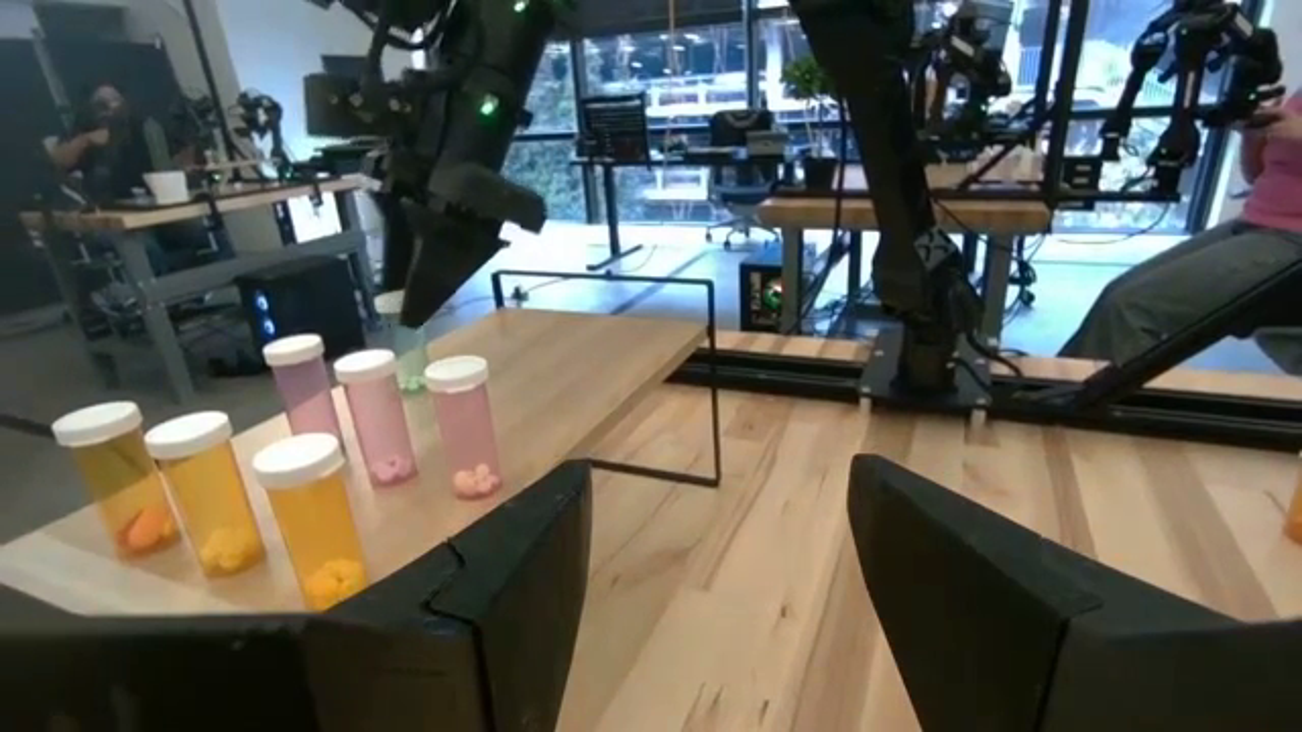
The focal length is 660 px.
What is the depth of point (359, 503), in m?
0.306
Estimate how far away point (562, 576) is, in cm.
8.5
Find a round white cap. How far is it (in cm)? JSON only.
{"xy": [106, 419], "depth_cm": 25.6}
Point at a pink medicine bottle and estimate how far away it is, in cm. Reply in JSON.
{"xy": [454, 375], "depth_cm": 28.1}
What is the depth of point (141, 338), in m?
3.096
